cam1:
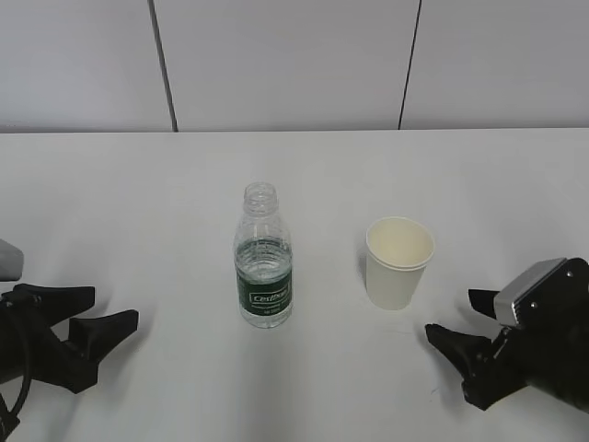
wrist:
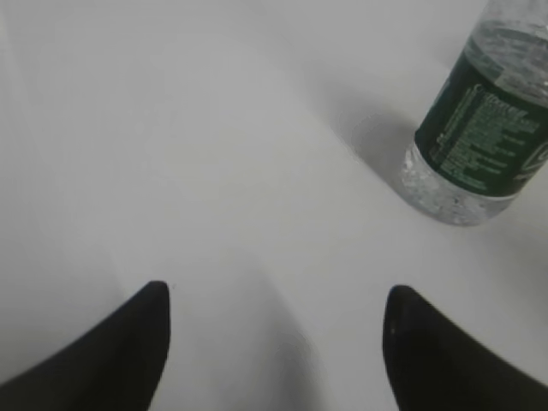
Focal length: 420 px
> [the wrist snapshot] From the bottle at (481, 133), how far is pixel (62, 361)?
15.3 centimetres
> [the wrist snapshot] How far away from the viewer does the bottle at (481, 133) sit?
16.0 centimetres
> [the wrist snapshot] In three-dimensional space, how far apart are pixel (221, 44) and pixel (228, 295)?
17.1 centimetres
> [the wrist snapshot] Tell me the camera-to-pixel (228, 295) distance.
14.2 centimetres
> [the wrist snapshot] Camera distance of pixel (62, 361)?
7.7 centimetres
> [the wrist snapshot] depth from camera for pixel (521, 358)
16.0 centimetres
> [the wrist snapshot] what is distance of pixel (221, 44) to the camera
25.8 centimetres
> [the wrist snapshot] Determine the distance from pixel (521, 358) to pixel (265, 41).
22.3 centimetres
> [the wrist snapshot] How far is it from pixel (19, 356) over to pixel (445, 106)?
16.8 centimetres
